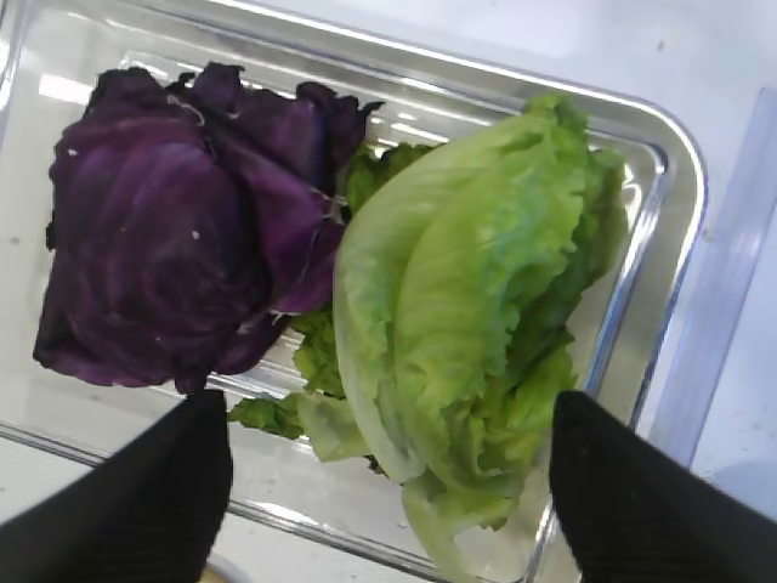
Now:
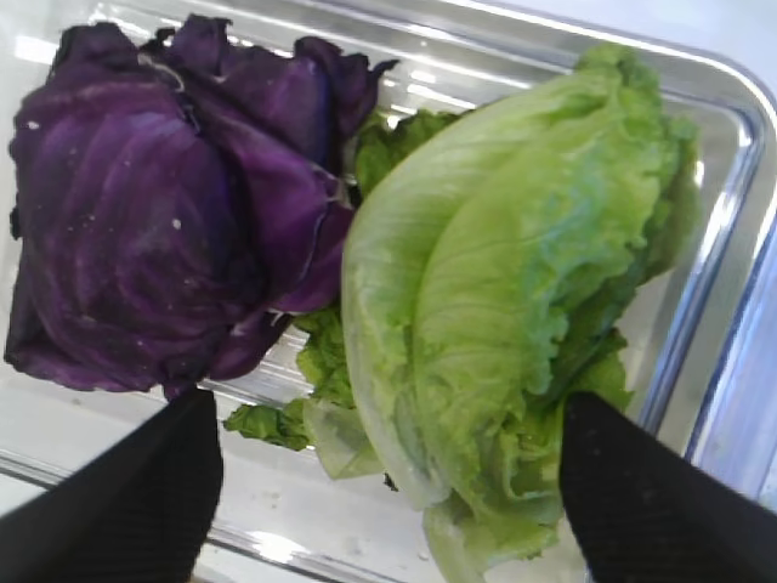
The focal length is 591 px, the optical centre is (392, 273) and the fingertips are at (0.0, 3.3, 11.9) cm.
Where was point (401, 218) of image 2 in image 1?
[384, 230]
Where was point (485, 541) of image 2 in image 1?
[455, 510]
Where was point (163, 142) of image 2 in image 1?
[185, 167]
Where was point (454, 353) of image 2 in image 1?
[427, 343]
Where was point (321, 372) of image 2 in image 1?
[314, 368]
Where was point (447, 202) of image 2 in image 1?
[421, 217]
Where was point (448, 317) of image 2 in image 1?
[422, 312]
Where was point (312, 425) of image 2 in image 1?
[305, 416]
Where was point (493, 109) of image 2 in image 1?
[459, 143]
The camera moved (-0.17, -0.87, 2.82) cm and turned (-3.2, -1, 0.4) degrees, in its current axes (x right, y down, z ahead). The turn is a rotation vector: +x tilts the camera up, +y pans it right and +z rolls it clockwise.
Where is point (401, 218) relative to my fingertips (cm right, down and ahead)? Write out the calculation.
Match in image 1: (384, 230)
Lens distortion: small
With the camera's turn undone = (384, 230) rotated by (3.2, 1, -0.4) degrees = (394, 197)
Disparity in y = 197 - 218 = -21 px
Pixels from centre = 197 - 273 = -76 px
Depth = (focal length × move down - pixels from centre × move ahead) / disparity = (591 × (-0.87) - (-76) × 2.82) / (-21) = (-514.17 - (-214.32)) / (-21) = -299.85 / (-21) = 14.3 cm
Right of the camera = (x - centre x) × depth / focal length = (401 - 392) × 14.3 / 591 = 0.2 cm
Down from the camera = (y - centre y) × depth / focal length = (218 - 273) × 14.3 / 591 = -1.3 cm
From the fingertips = (right, down, depth) - fingertips = (0.2, -1.3, 14.3) - (0.0, 3.3, 11.9) = (0.2, -4.6, 2.4) cm
Between the fingers? no
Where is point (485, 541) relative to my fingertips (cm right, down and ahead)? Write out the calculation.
Match in image 1: (455, 510)
Lens distortion: small
With the camera's turn undone = (455, 510) rotated by (3.2, 1, -0.4) degrees = (466, 472)
Disparity in y = 472 - 541 = -69 px
Pixels from centre = 472 - 273 = 199 px
Depth = (focal length × move down - pixels from centre × move ahead) / disparity = (591 × (-0.87) - 199 × 2.82) / (-69) = (-514.17 - 561.18) / (-69) = -1075.35 / (-69) = 15.6 cm
Right of the camera = (x - centre x) × depth / focal length = (485 - 392) × 15.6 / 591 = 2.5 cm
Down from the camera = (y - centre y) × depth / focal length = (541 - 273) × 15.6 / 591 = 7.1 cm
From the fingertips = (right, down, depth) - fingertips = (2.5, 7.1, 15.6) - (0.0, 3.3, 11.9) = (2.5, 3.8, 3.7) cm
Between the fingers? no
